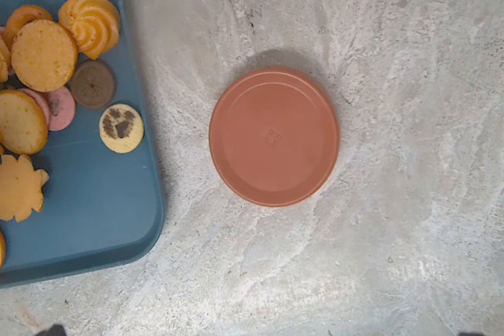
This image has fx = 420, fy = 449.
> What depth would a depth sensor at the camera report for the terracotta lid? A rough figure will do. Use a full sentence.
The distance from the camera to the terracotta lid is 0.26 m.
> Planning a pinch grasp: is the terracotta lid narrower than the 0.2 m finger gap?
Yes.
